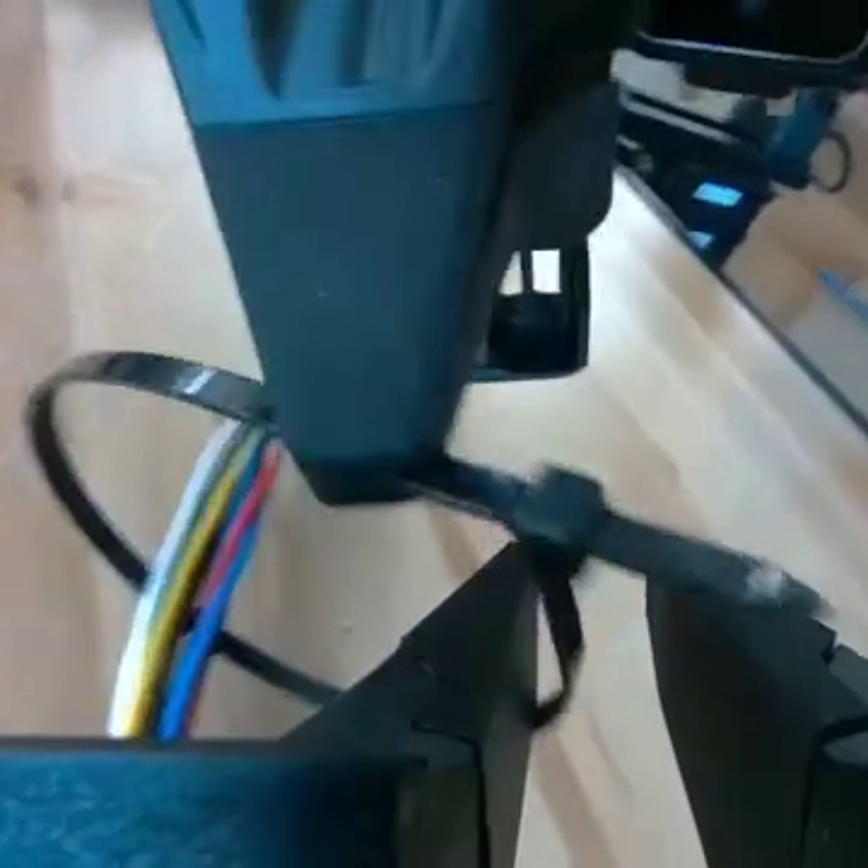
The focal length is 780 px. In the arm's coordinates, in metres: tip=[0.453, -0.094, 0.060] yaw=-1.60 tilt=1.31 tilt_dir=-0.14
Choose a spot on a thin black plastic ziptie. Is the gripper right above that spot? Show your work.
Thin black plastic ziptie: at (102, 447)
Spot straight below the gripper: (430, 812)
Offset right in the image ~ -0.088 m
Offset up in the image ~ 0.065 m
Image right, in the arm's axes = (cos(yaw), sin(yaw)) = (cos(-1.60), sin(-1.60)) = (-0.029, -1.000)
Image up, in the arm's axes = (-sin(yaw), cos(yaw)) = (1.000, -0.029)
Move = offset right * image right + offset up * image up = -0.088 * (-0.029, -1.000) + 0.065 * (1.000, -0.029) = (0.068, 0.086) m
Target = tip + move = (0.453, -0.094) + (0.068, 0.086) = (0.521, -0.008) m
Length of the move = sqrt(0.068**2 + 0.086**2) = 0.110 m
Lined up (within 0.02 m)? 0.110 >= 0.02, so no
